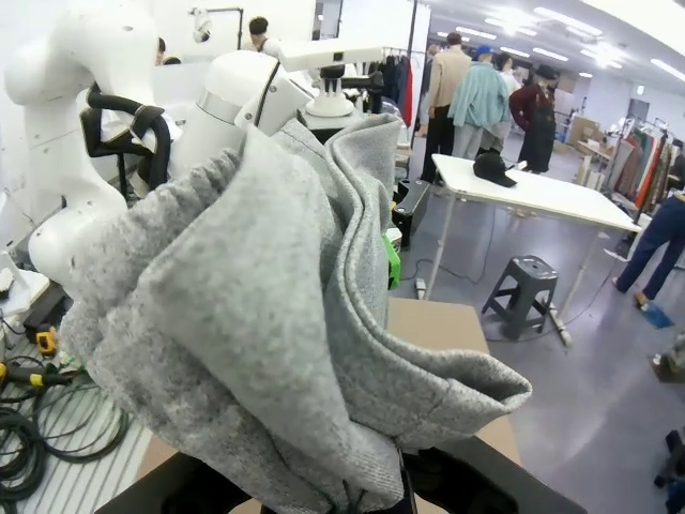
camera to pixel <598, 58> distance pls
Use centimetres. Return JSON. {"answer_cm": 429}
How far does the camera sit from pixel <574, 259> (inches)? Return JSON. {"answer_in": 126}
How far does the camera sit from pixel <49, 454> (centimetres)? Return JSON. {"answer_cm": 54}
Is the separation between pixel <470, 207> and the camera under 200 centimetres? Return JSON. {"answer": false}
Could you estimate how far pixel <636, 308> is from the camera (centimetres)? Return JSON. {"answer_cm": 258}
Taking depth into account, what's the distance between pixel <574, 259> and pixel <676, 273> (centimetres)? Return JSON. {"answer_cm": 168}
